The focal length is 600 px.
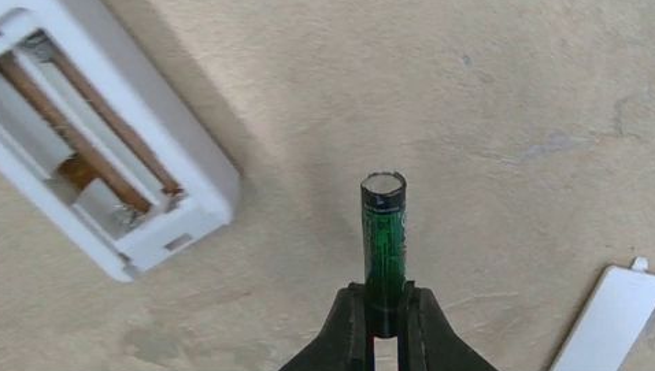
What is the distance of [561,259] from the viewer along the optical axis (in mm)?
178

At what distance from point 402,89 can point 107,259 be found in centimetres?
8.1

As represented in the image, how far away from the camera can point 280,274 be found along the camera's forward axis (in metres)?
0.175

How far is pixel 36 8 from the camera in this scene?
119 millimetres

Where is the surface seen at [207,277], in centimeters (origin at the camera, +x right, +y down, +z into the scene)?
(-3.3, 2.6, 17.4)

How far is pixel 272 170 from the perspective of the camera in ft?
0.524

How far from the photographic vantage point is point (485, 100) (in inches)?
6.05

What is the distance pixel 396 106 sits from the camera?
0.153 metres

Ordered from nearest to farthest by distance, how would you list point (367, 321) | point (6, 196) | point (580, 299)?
1. point (367, 321)
2. point (6, 196)
3. point (580, 299)

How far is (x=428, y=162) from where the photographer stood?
0.528ft

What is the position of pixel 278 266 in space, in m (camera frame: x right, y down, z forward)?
(-0.013, 0.023, 0.174)

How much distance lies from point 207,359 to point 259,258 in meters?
0.040

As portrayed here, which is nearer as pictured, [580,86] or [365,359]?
[365,359]

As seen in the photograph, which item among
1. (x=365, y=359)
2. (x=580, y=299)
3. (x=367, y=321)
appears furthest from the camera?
(x=580, y=299)

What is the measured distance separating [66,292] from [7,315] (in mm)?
18

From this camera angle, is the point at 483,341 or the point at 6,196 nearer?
the point at 6,196

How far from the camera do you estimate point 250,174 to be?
0.160 metres

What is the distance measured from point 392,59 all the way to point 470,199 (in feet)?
0.155

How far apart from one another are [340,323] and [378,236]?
0.028m

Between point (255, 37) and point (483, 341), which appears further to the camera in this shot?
point (483, 341)

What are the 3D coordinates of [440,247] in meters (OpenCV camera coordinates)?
(0.034, 0.018, 0.174)

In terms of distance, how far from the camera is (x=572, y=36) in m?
0.146

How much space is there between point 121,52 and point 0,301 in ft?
0.287
